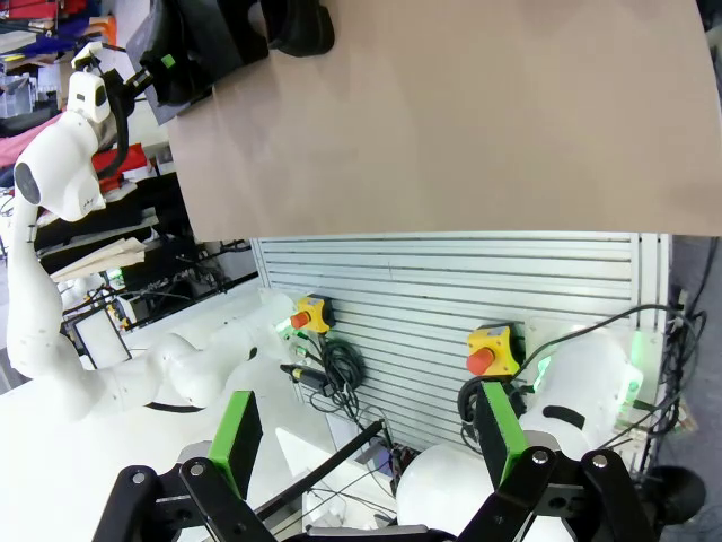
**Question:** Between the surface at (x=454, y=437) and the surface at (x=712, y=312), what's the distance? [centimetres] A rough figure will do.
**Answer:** 94 centimetres

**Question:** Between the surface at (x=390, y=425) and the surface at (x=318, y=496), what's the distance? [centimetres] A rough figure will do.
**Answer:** 38 centimetres

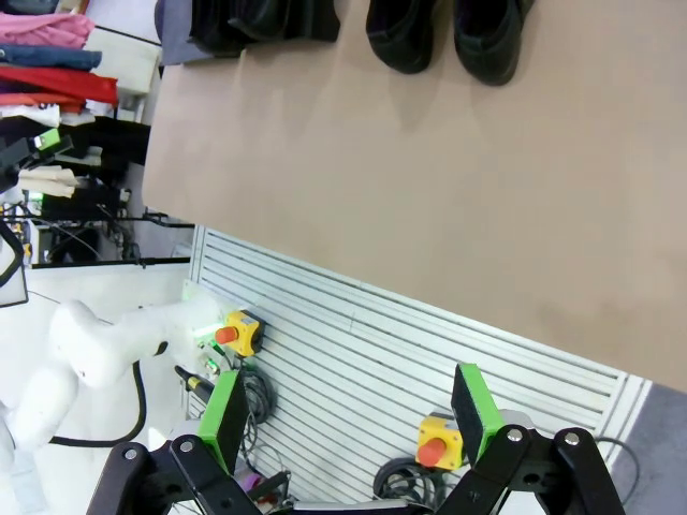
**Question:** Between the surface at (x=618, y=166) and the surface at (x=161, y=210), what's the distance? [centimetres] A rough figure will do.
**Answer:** 89 centimetres

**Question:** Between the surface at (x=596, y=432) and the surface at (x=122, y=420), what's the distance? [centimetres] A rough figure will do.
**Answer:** 129 centimetres

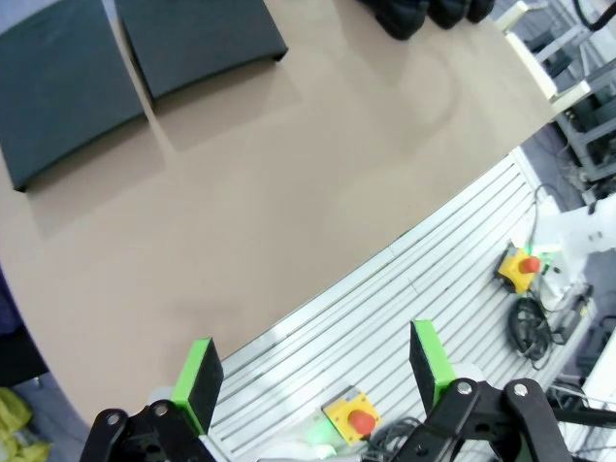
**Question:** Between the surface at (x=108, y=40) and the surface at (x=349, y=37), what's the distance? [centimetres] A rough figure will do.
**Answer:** 43 centimetres

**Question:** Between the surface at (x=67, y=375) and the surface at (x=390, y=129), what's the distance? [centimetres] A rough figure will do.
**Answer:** 64 centimetres

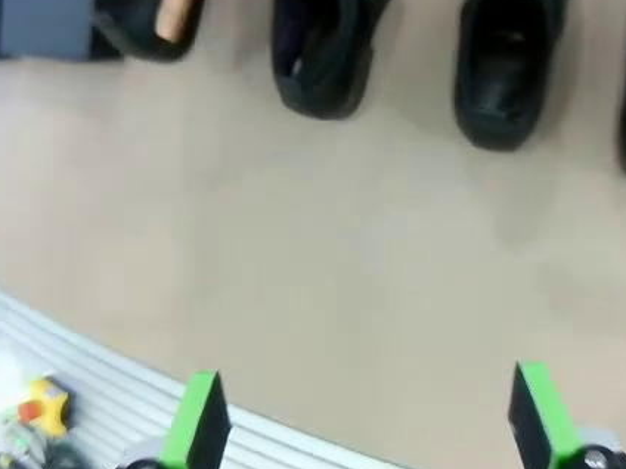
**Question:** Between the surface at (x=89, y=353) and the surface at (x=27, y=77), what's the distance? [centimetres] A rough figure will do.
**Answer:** 46 centimetres

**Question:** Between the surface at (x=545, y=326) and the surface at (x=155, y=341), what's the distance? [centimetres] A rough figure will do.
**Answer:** 42 centimetres

